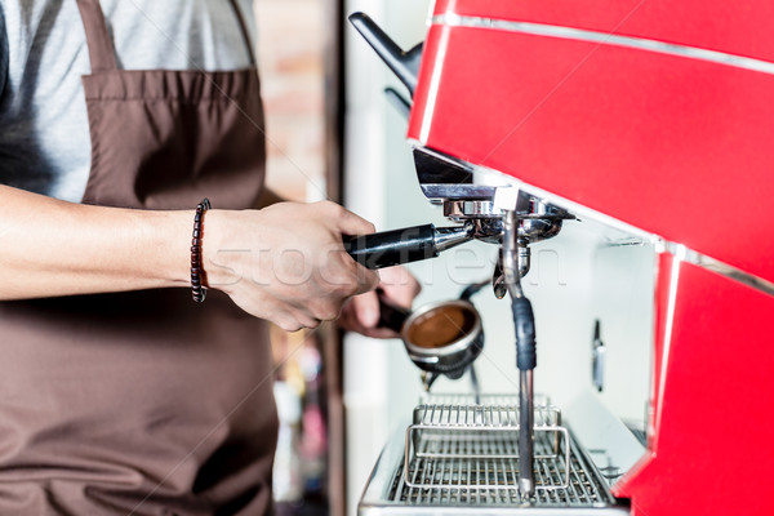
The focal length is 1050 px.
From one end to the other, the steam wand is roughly 21 centimetres.
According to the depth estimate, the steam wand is 74 centimetres from the camera.
